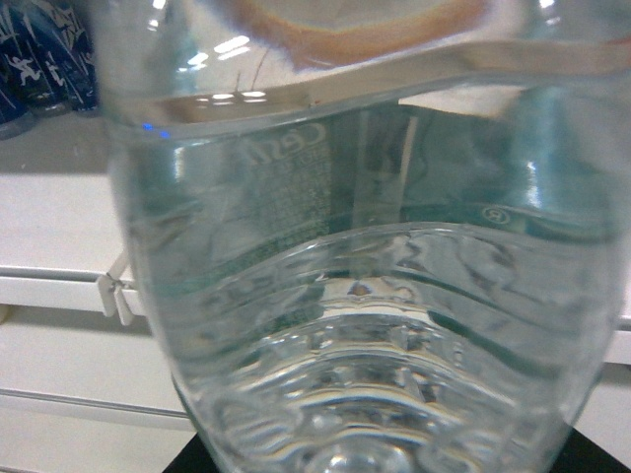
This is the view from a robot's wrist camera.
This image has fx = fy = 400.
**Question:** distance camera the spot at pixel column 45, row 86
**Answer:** 20.8 inches

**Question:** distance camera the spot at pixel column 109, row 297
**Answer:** 12.7 inches

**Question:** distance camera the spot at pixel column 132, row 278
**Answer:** 12.3 inches

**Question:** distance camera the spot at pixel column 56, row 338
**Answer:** 25.5 inches

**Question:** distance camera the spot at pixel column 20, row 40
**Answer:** 19.4 inches

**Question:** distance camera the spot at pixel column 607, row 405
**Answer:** 19.2 inches

